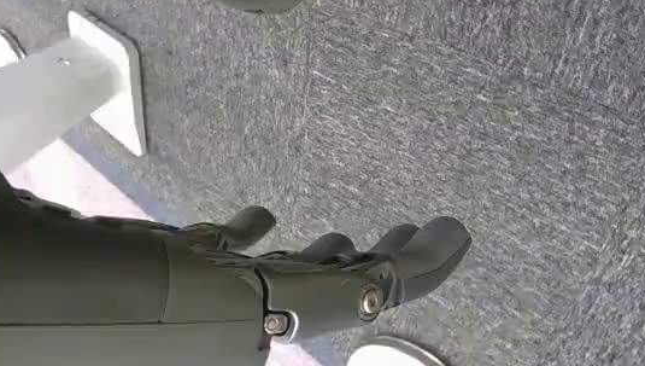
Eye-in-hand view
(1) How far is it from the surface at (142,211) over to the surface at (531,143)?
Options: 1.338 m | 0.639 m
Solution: 1.338 m
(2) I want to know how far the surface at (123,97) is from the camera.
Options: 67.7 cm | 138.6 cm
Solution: 138.6 cm
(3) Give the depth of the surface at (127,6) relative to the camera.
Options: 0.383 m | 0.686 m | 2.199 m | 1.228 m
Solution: 1.228 m
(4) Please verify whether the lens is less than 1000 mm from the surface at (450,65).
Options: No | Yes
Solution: Yes
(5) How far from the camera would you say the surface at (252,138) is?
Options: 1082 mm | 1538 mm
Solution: 1082 mm
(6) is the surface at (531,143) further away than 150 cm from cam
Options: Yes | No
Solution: No
